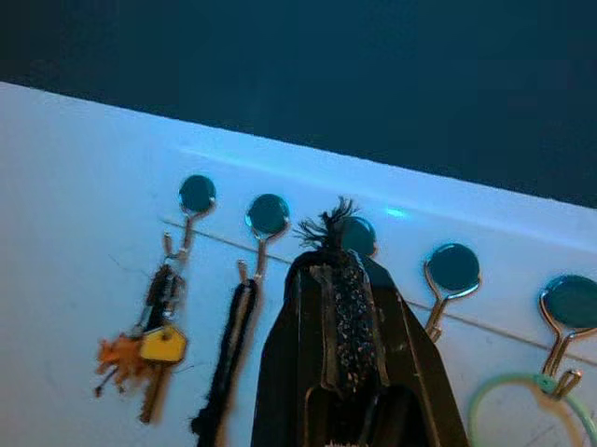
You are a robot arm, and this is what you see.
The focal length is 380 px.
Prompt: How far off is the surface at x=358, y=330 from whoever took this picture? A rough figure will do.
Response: 75 mm.

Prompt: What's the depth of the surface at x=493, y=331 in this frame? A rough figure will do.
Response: 129 mm.

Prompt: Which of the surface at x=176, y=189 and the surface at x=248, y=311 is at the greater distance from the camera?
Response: The surface at x=176, y=189.

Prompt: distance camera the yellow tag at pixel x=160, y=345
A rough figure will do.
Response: 170 mm.

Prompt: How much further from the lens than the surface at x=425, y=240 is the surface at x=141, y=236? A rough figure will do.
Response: 61 mm.

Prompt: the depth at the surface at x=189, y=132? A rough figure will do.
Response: 202 mm.

